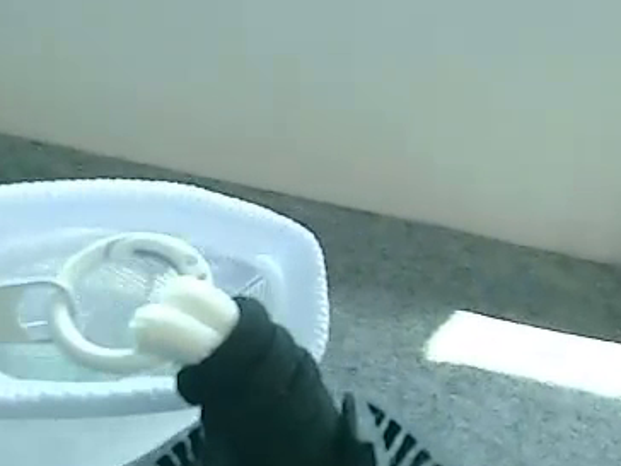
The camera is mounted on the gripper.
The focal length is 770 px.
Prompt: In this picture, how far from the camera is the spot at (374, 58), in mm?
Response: 473 mm

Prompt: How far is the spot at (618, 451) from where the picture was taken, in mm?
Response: 386 mm

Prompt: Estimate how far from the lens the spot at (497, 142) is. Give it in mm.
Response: 501 mm

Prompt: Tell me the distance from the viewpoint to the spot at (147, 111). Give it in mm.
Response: 496 mm

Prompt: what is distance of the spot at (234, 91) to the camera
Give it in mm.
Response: 487 mm

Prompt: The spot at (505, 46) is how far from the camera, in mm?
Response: 467 mm

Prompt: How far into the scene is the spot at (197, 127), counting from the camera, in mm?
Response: 501 mm

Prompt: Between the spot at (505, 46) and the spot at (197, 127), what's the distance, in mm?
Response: 199 mm

